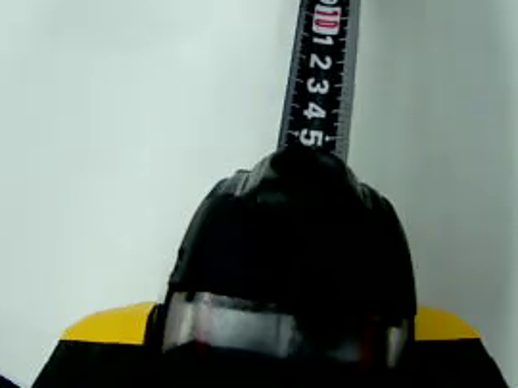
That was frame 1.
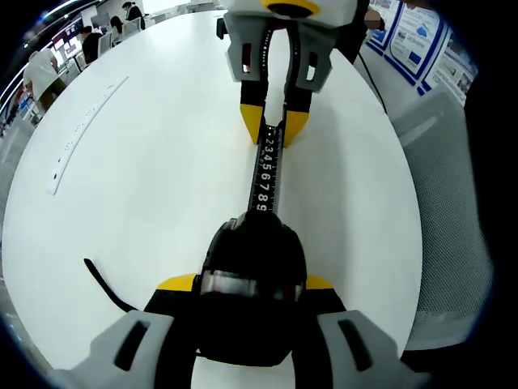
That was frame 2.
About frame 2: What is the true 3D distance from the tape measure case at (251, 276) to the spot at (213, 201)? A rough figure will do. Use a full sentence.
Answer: From the tape measure case at (251, 276) to the spot at (213, 201) it is 4 in.
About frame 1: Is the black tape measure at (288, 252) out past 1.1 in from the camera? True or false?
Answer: true
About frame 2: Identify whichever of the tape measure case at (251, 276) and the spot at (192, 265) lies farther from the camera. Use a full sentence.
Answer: Of the tape measure case at (251, 276) and the spot at (192, 265), the camera is farther from the spot at (192, 265).
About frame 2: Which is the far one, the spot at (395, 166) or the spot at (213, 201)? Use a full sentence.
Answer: Between the spot at (213, 201) and the spot at (395, 166), the one that lies farther from the camera is the spot at (395, 166).
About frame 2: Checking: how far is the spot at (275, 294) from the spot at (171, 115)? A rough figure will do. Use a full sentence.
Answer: The real-world distance between the spot at (275, 294) and the spot at (171, 115) is approximately 9 in.
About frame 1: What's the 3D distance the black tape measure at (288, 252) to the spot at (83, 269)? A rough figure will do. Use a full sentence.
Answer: In the real scene, the black tape measure at (288, 252) and the spot at (83, 269) are separated by 4 in, point to point.
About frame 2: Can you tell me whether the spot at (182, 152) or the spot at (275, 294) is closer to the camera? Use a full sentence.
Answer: Checking the spot at (182, 152) against the spot at (275, 294), the one with less depth is the spot at (275, 294).
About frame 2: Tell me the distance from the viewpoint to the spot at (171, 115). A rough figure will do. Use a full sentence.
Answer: The range from the camera to the spot at (171, 115) is 7 in.
